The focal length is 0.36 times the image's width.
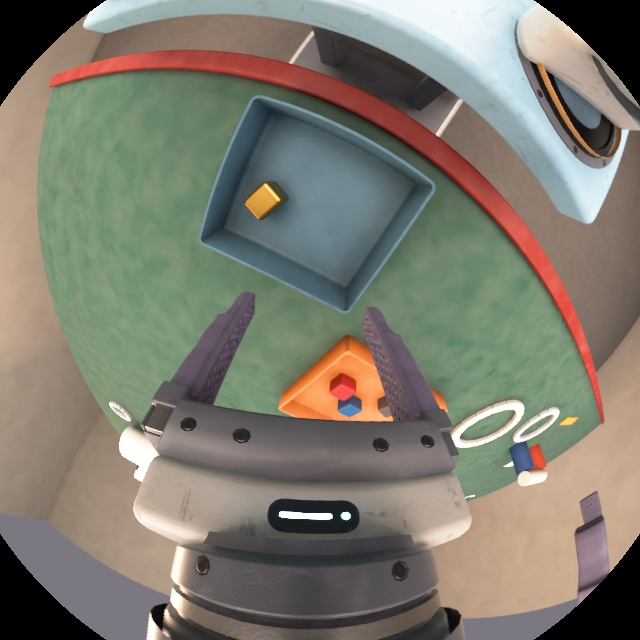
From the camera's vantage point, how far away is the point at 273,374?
0.41 m

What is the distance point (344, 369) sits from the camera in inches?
14.66

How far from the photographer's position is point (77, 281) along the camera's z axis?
0.33m

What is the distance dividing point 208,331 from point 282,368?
297mm

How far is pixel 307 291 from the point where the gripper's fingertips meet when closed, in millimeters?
71

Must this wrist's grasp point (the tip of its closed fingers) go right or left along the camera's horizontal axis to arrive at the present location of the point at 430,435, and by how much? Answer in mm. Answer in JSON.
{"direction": "right", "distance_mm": 41}

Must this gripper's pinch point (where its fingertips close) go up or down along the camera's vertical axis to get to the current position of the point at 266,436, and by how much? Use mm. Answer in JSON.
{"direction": "down", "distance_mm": 37}

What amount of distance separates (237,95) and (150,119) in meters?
0.14

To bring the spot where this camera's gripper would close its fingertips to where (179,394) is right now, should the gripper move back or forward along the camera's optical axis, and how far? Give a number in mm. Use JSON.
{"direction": "back", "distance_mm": 101}

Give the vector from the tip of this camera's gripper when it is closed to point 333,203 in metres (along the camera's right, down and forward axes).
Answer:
(0.022, -0.119, 0.062)

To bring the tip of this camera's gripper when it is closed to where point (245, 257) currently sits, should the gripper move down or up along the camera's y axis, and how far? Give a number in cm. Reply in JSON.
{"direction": "up", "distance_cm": 5.8}

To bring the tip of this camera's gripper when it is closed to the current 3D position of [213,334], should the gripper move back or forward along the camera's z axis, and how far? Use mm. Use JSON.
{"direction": "back", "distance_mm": 62}

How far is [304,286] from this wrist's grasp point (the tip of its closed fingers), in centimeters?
7.8

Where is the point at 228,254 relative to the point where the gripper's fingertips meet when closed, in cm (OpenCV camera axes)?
(-8.6, -5.9, 4.9)

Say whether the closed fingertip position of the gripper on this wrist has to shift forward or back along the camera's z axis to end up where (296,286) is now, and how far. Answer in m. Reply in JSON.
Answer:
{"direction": "forward", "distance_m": 0.065}

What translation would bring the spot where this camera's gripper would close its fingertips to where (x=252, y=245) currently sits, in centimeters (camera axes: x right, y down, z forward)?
(-7.2, -7.9, 8.6)

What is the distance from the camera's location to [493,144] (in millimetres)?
606

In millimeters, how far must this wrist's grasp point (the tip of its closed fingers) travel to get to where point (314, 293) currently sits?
74

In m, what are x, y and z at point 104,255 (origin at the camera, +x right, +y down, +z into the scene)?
(-0.404, -0.121, 0.289)

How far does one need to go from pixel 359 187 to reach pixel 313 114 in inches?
3.82
